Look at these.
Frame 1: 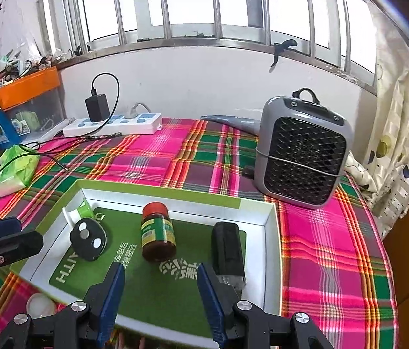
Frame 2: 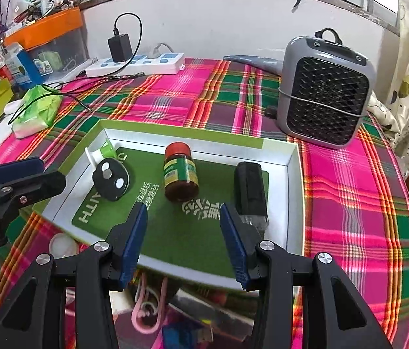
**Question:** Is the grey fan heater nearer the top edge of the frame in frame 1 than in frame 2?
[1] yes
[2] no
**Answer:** 2

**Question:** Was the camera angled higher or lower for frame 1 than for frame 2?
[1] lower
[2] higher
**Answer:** 2

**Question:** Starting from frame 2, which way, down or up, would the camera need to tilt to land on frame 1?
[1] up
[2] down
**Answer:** 1

